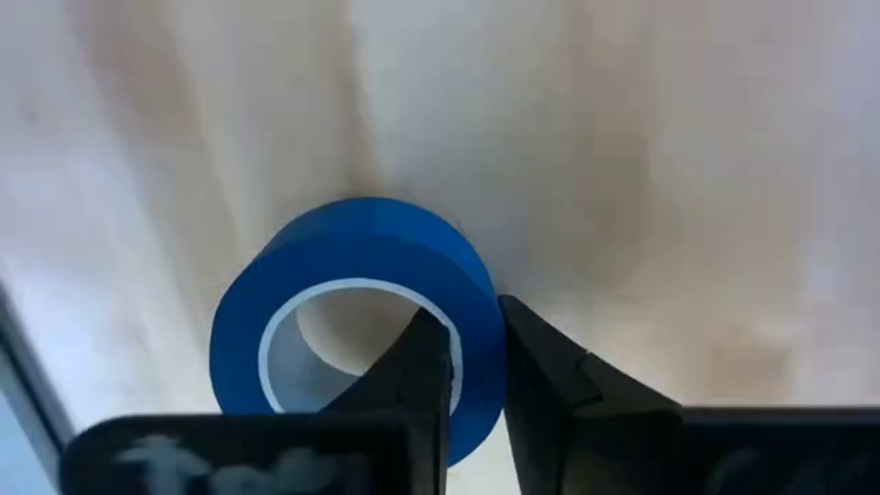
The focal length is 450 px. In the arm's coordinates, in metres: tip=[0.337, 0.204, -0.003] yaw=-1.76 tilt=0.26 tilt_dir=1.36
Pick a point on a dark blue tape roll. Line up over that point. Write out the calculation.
Dark blue tape roll: at (360, 281)
Spot straight below the gripper: (481, 323)
Offset right in the image ≈ -0.020 m
Offset up in the image ≈ 0.020 m
Image right, in the arm's axes = (cos(yaw), sin(yaw)) = (cos(-1.76), sin(-1.76)) = (-0.188, -0.982)
Image up, in the arm's axes = (-sin(yaw), cos(yaw)) = (0.982, -0.188)
Move = offset right · image right + offset up · image up = -0.020 · (-0.188, -0.982) + 0.020 · (0.982, -0.188) = (0.023, 0.016) m
Goal = tip + move = (0.337, 0.204) + (0.023, 0.016) = (0.360, 0.220) m
Distance to move = √(0.023² + 0.016²) = 0.028 m
Already lined up (within 0.02 m)? 0.028 ≥ 0.02, so no
